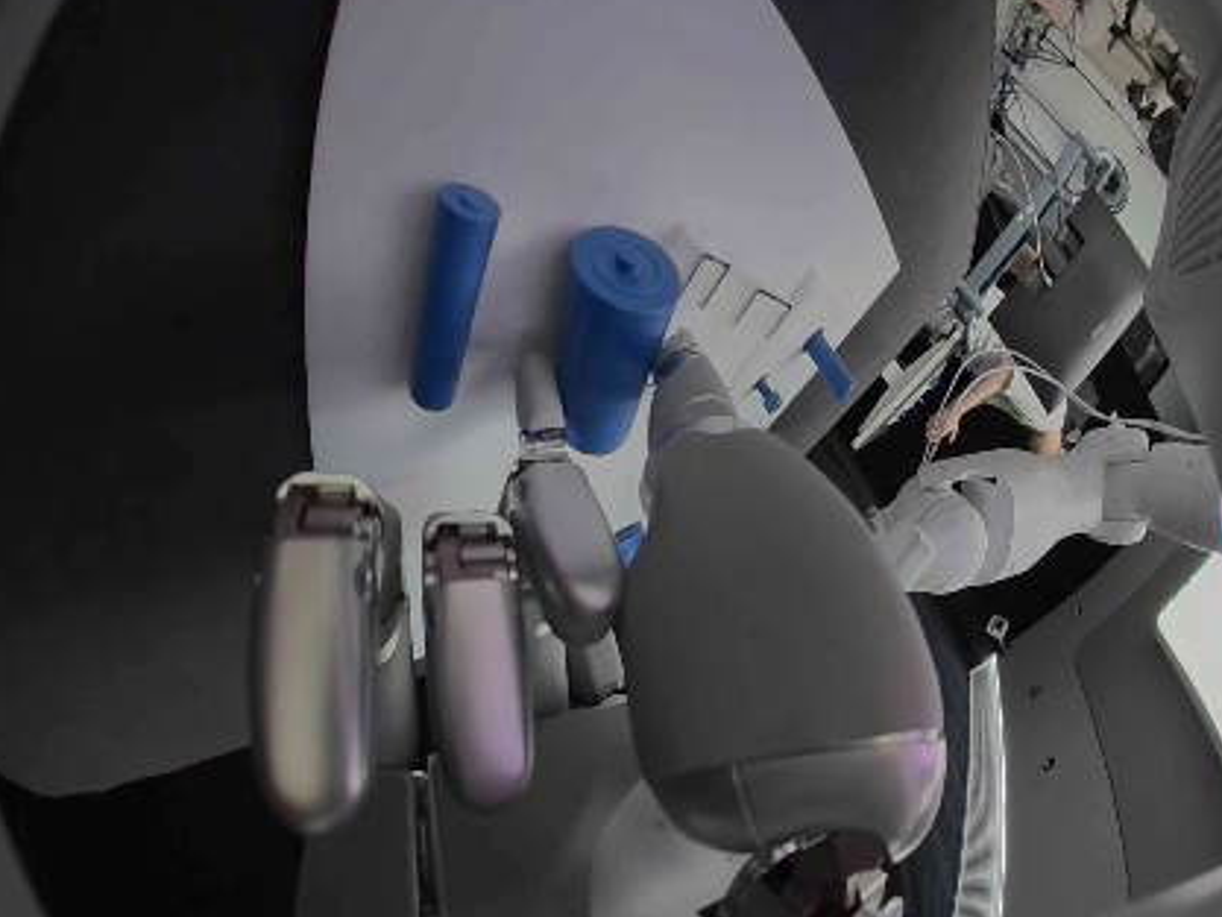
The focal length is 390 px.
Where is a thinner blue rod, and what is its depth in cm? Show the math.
Location: (452, 297)
Endpoints: (429, 408), (472, 189)
Span in the image = sqrt((472 - 429)**2 + (408 - 189)**2) = 223 px
Physical span ~ 4.8 cm
Distance from the camera = focal length * physical span / span in the image = 390 * 4.8 / 223 = 8.4 cm
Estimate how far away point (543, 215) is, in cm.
9.7
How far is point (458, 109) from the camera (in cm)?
6.5
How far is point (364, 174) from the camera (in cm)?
6.3
